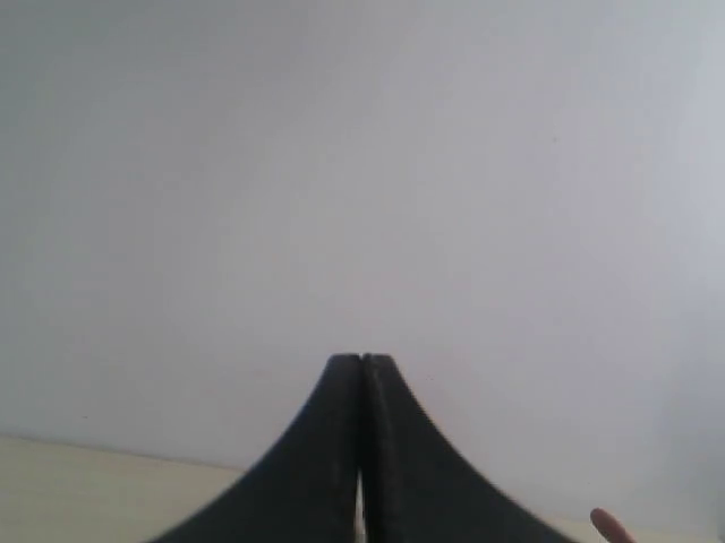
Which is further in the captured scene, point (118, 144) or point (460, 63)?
point (460, 63)

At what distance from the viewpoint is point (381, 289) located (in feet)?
2.339

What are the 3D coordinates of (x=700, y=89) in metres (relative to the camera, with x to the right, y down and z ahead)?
(0.487, -0.224, 0.807)

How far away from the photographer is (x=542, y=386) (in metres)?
0.810

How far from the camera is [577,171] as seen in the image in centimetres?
77.0

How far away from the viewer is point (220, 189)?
63.5 centimetres

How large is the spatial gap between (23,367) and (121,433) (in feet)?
0.425

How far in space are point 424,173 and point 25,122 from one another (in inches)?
17.39

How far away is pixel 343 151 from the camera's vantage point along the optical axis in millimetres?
670

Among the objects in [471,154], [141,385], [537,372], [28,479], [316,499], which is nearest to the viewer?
[316,499]

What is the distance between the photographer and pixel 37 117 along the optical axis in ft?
1.875

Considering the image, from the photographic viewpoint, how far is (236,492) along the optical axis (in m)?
0.068

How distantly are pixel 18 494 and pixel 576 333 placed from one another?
2.301ft

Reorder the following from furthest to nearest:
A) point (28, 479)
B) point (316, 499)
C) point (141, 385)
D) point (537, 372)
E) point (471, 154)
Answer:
point (537, 372) > point (471, 154) > point (141, 385) > point (28, 479) > point (316, 499)

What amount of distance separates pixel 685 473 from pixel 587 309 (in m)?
0.364

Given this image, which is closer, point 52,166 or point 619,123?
point 52,166

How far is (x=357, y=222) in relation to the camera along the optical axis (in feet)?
2.261

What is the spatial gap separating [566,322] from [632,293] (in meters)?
0.116

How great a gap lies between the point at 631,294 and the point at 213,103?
645mm

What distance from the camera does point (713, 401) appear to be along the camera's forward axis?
0.913 m

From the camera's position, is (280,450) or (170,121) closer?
(280,450)

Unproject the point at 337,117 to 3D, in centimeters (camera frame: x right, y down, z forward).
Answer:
(-2.8, -15.3, 66.1)

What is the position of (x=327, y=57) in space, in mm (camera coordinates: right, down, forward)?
(-37, -219, 646)
